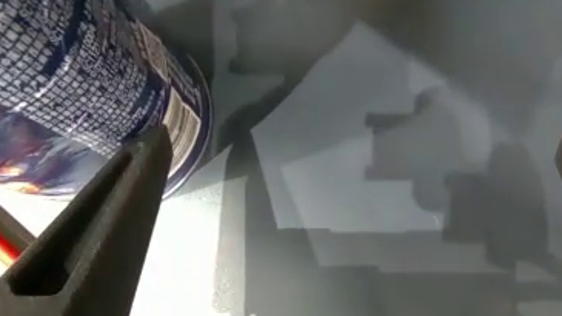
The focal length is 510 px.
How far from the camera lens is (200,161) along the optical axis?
188mm

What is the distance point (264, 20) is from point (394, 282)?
0.11 metres

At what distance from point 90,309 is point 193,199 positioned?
103mm

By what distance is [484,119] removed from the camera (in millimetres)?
184

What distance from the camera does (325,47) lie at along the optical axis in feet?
0.64

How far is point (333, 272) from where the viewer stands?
175mm

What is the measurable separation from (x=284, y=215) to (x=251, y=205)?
0.48 inches

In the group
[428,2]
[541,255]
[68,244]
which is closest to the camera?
[68,244]

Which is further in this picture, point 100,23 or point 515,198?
point 515,198

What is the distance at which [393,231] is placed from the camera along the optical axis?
0.578 feet

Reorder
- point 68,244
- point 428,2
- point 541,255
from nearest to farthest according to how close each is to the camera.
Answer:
1. point 68,244
2. point 541,255
3. point 428,2

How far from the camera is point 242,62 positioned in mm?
198

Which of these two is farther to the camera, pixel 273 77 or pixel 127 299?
pixel 273 77

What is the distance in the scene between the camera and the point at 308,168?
0.606 ft

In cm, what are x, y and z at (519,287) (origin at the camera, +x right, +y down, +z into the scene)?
(8.3, 4.5, 16.8)

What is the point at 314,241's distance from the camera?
0.584 ft

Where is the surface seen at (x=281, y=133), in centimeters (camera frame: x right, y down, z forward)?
(0.0, -0.9, 18.9)

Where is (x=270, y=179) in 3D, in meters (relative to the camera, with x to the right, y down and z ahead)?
(-0.003, 0.008, 0.185)

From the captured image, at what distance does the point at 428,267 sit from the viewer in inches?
6.78

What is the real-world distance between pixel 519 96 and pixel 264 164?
0.10 metres

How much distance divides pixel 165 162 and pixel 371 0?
4.60 inches

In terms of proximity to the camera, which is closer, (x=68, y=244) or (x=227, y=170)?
(x=68, y=244)

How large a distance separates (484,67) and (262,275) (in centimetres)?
11.5
